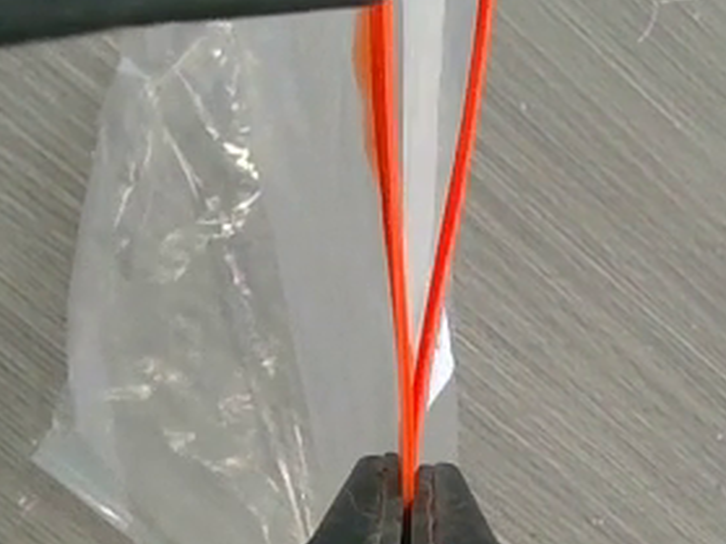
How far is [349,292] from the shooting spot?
35.1 centimetres

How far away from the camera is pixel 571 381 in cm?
37.5

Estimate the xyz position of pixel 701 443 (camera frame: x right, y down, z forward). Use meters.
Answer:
(0.132, 0.067, 0.387)

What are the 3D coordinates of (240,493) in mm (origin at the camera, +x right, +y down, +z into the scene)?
(-37, 67, 308)

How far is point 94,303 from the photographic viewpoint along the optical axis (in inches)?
12.44

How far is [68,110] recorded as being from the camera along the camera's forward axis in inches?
13.34

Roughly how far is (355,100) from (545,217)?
0.281ft

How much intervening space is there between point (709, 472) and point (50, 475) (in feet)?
0.793

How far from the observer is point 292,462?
318 mm

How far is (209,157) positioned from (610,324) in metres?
0.164

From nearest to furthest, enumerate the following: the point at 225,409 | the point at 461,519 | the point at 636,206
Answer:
the point at 461,519
the point at 225,409
the point at 636,206

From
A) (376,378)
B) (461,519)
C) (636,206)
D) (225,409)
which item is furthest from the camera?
(636,206)

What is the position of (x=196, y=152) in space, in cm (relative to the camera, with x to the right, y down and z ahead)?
(-5.5, -3.9, 34.7)

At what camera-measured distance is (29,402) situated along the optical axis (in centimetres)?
29.8

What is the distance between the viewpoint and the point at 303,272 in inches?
13.57

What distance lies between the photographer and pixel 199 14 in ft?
0.236

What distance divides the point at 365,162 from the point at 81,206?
105 mm

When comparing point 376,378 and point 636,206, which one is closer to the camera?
point 376,378

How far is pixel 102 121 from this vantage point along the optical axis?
341 mm

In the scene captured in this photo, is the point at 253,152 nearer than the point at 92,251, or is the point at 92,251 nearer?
the point at 92,251

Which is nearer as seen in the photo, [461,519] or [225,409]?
[461,519]

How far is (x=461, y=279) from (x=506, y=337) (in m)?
0.026
